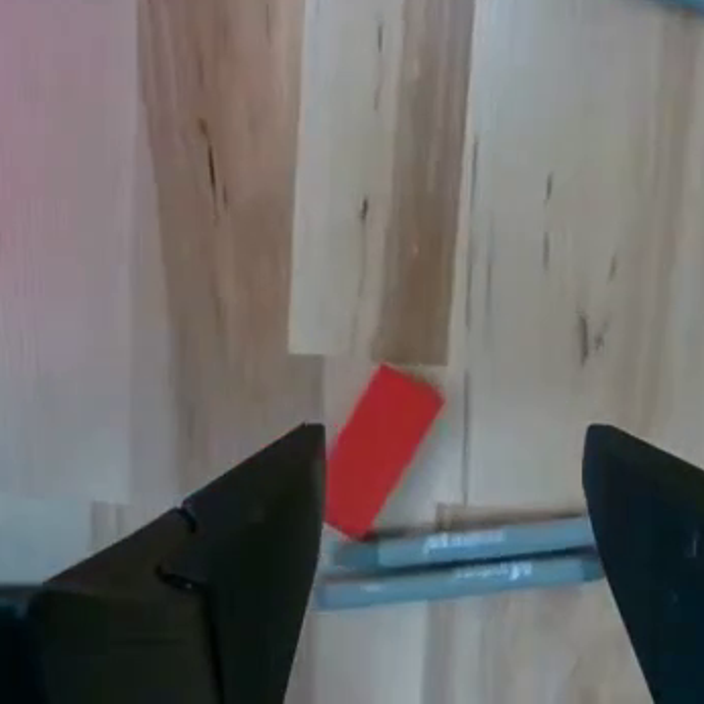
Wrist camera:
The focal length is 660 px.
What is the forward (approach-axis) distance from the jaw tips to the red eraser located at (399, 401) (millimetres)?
68
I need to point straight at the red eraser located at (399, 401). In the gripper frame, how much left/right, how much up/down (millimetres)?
left: 13, then down: 21
